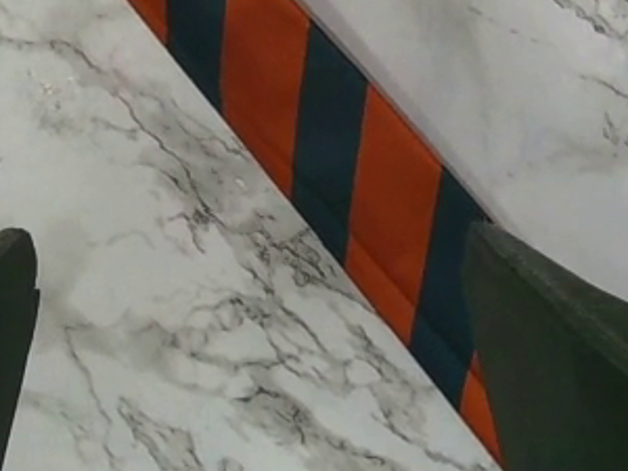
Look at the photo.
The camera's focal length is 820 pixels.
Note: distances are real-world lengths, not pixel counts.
point column 472, row 172 / point column 530, row 63 distance:
1.4 in
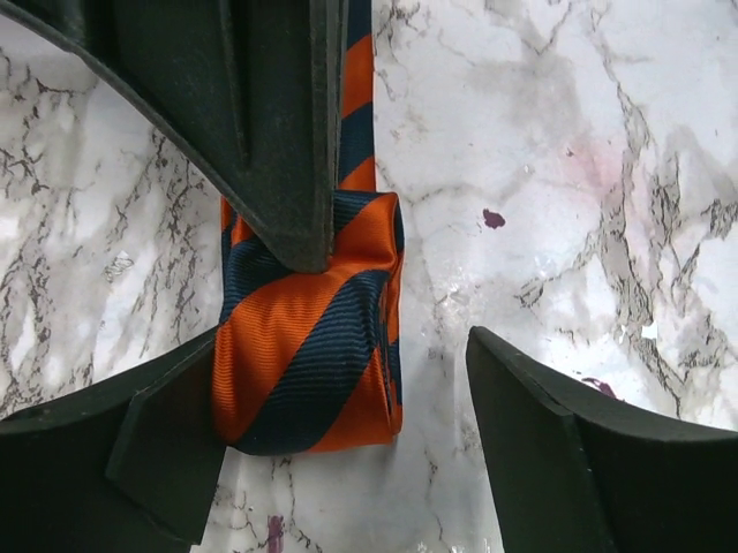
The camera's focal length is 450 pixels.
point column 525, row 479 / point column 489, row 535 distance:
2.9 in
